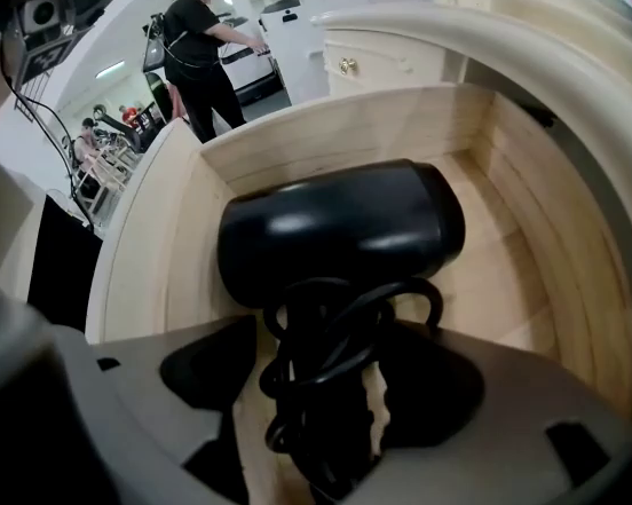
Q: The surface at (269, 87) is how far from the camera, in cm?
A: Approximately 123.5 cm.
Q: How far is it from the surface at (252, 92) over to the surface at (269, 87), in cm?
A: Approximately 18.2 cm.
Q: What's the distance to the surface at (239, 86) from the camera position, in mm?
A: Approximately 1117 mm.
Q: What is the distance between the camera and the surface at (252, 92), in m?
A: Approximately 1.197 m.
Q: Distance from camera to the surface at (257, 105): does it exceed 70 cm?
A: Yes.
